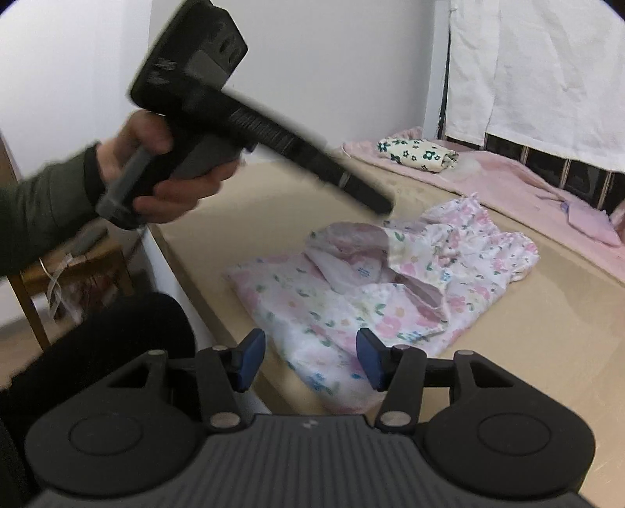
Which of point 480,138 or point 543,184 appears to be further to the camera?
point 480,138

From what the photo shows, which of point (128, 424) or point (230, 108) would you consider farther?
point (230, 108)

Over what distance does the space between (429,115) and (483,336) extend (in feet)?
3.010

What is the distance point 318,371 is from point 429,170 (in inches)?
20.48

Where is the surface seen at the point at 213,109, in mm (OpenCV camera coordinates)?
(-50, -79, 126)

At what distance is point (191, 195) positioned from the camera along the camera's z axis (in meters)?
0.181

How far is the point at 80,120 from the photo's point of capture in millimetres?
494

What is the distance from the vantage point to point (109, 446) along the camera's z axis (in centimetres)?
4.0

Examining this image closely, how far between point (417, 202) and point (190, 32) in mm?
389

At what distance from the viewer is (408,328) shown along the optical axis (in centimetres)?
18.2

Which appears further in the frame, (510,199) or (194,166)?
(510,199)

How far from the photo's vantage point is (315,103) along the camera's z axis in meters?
0.589

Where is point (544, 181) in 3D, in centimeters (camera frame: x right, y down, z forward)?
(58.1, -21.5, 54.0)

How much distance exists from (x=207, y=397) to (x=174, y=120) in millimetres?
155

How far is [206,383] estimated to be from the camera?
0.234ft

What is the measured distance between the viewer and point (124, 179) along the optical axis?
160 millimetres

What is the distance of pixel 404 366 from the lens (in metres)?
0.083

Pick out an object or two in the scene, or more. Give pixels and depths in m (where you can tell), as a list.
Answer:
- folded floral cloth [418,152]: 0.548 m
- wooden chair [70,274]
- pink blanket [520,176]: 0.585 m
- beige tabletop [547,321]: 0.204 m
